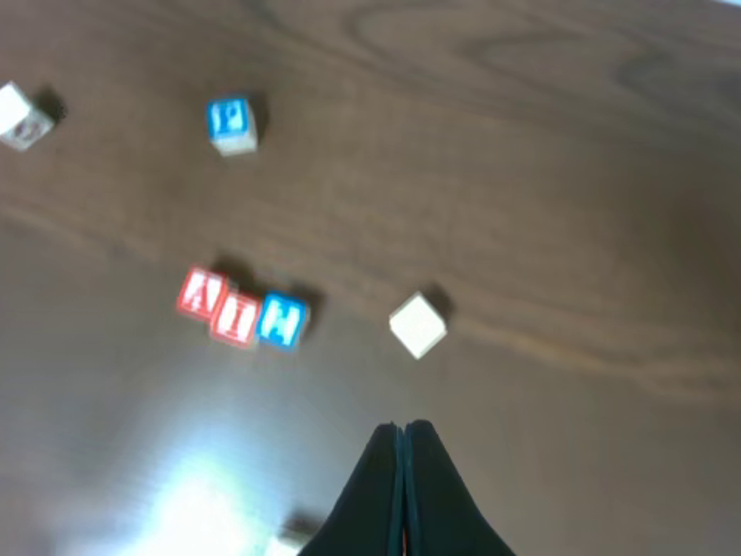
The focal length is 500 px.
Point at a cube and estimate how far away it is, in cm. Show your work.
Location: (417, 322)
Edges: (402, 307), (434, 344)
Apparent span = √((434 − 402)² + (344 − 307)²) = 49 px
Actual span ≈ 3.5 cm
Distance from the camera = focal length × actual span / apparent span = 500 × 3.5 / 49 = 35.7 cm
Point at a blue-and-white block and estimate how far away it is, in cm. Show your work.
Location: (283, 322)
Edges: (275, 344), (289, 297)
Apparent span = √((289 − 275)² + (344 − 297)²) = 49 px
Actual span ≈ 3.5 cm
Distance from the camera = focal length × actual span / apparent span = 500 × 3.5 / 49 = 35.7 cm
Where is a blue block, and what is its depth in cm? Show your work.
Location: (227, 113)
Edges: (226, 99), (231, 137)
Apparent span = √((231 − 226)² + (137 − 99)²) = 38 px
Actual span ≈ 3.1 cm
Distance from the camera = focal length × actual span / apparent span = 500 × 3.1 / 38 = 40.8 cm
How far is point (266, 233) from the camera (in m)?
0.40
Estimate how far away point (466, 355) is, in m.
0.39
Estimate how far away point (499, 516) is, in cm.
37.0
